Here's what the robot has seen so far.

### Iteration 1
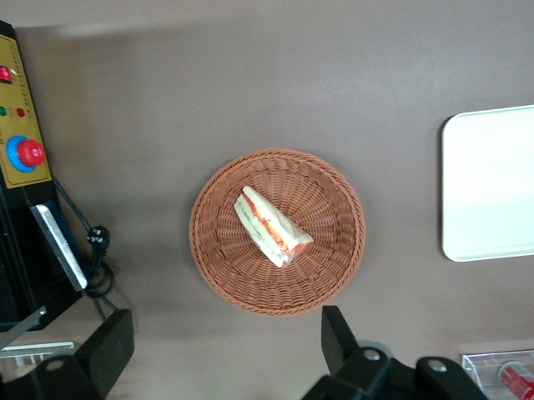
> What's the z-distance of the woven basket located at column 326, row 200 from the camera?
It's roughly 57.3 cm from the lens.
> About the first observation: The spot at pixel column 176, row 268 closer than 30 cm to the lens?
No.
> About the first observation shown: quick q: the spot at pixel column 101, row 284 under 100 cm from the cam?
Yes.

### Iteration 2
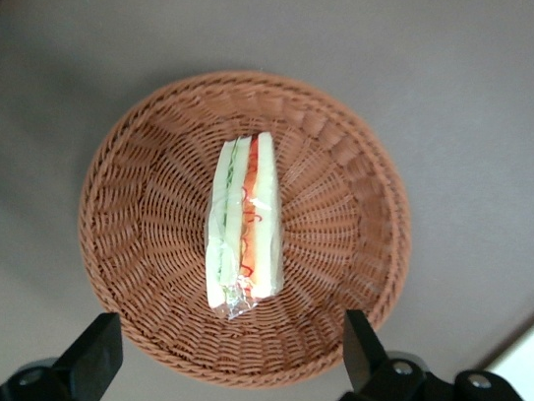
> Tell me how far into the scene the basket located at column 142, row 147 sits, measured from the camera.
34.8 cm.
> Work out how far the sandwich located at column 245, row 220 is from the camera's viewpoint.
Looks like 29.8 cm.
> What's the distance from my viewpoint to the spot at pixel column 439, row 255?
Around 38.3 cm.

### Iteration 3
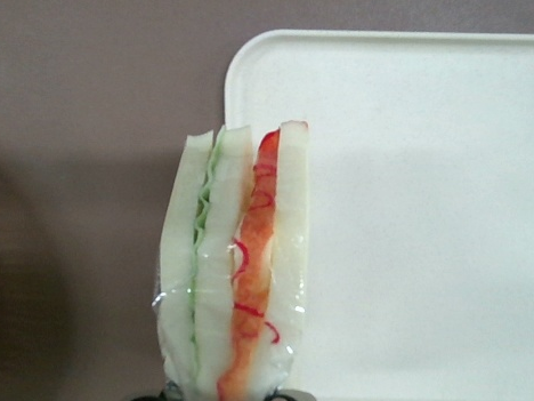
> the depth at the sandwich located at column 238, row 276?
Roughly 12.9 cm from the viewpoint.
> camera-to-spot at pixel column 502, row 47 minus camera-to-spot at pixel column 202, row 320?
It's 13.7 cm deeper.
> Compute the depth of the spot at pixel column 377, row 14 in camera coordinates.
Roughly 26.2 cm from the viewpoint.
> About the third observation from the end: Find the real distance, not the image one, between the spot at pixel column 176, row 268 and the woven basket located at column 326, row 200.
roughly 30.9 cm
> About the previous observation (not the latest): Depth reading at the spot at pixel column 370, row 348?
It's 11.7 cm away.
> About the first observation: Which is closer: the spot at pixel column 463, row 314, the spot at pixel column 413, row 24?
Pretty sure it's the spot at pixel column 413, row 24.
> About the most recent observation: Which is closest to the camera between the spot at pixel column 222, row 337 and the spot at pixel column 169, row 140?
Should be the spot at pixel column 222, row 337.
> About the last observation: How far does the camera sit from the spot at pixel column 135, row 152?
I'd estimate 28.9 cm.
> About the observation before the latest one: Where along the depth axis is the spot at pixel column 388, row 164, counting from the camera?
About 31.3 cm.
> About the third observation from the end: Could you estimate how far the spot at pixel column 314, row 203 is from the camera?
Maybe 57.3 cm.
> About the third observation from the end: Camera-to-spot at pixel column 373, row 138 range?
Maybe 55.7 cm.
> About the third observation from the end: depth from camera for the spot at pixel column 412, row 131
The depth is 55.3 cm.
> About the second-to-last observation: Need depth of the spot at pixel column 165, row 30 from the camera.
It's roughly 35.4 cm from the lens.
